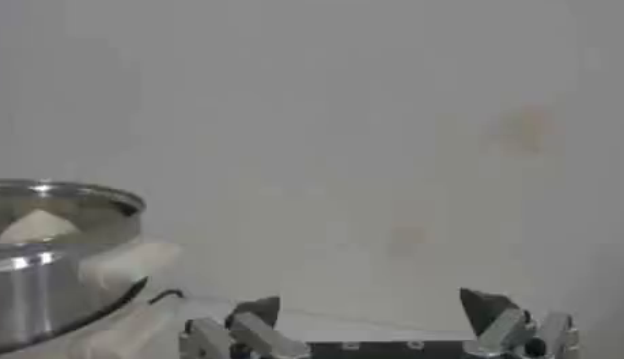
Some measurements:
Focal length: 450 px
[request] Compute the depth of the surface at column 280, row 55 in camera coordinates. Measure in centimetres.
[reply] roughly 68.4 centimetres
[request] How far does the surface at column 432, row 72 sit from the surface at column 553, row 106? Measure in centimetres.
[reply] roughly 17.7 centimetres
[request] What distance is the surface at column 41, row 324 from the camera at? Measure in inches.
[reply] roughly 12.7 inches
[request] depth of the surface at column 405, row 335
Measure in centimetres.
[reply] roughly 65.1 centimetres
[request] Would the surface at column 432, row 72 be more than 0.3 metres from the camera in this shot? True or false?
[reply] true
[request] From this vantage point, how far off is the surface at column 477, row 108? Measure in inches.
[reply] roughly 24.5 inches
